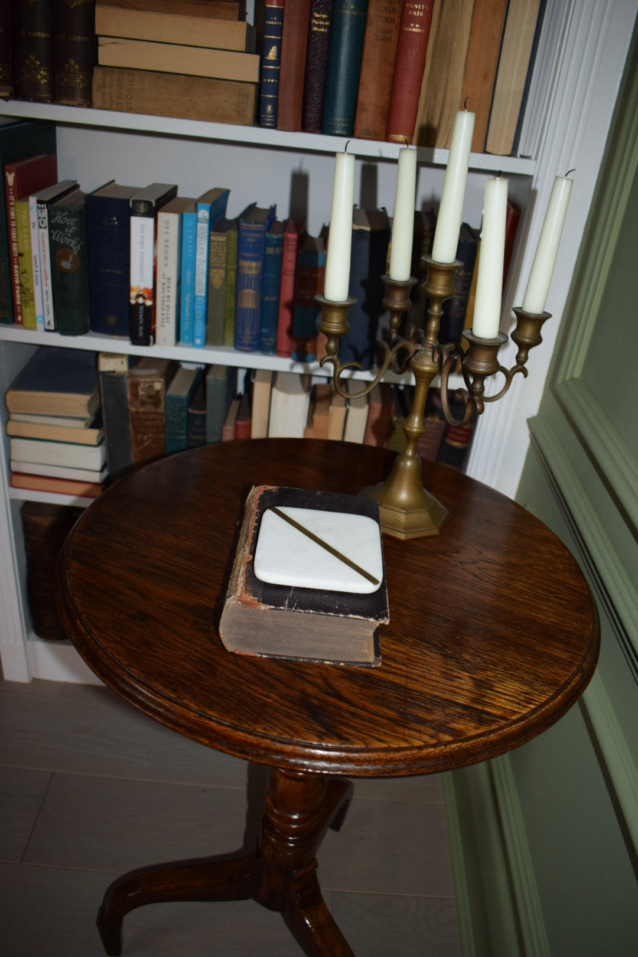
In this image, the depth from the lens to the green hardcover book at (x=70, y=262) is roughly 48.9 inches.
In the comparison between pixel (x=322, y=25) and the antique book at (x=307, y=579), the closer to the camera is the antique book at (x=307, y=579).
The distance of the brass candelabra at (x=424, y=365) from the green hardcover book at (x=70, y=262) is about 19.9 inches.
